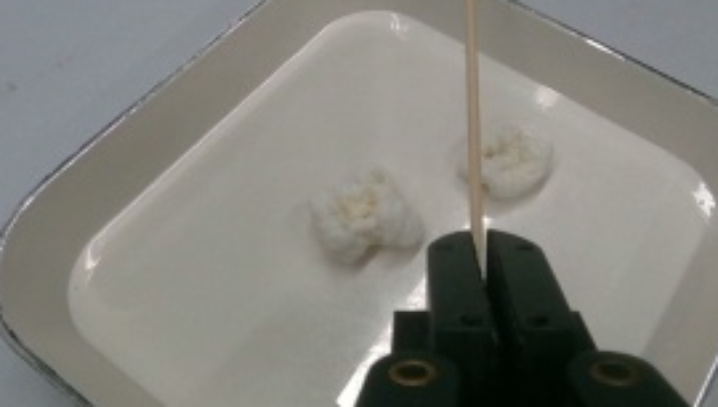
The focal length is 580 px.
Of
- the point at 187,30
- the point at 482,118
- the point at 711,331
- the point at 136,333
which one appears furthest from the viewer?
the point at 187,30

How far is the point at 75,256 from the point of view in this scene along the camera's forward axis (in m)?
0.15

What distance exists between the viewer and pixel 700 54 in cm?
18.3

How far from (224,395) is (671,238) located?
0.12m

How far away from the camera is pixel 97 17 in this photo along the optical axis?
0.20m

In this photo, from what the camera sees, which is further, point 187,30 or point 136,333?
point 187,30

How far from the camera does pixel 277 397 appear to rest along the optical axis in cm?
13.2

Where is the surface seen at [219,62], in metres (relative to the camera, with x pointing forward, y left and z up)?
(0.170, 0.038, 0.039)

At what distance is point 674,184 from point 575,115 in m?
0.04

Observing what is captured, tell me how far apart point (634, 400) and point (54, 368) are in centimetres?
11.2

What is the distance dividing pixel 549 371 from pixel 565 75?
4.74 inches

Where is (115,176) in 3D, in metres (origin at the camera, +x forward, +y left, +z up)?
(0.156, 0.062, 0.006)

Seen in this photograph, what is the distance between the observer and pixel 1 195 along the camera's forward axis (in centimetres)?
16.8

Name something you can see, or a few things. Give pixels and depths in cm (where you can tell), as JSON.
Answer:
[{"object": "skewer", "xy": [469, 89]}, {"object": "tray", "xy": [711, 144], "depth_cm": 15.1}]

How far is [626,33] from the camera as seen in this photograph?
189mm

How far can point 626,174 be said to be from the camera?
0.516ft

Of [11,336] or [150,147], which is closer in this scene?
[11,336]

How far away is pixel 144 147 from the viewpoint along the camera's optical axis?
160mm
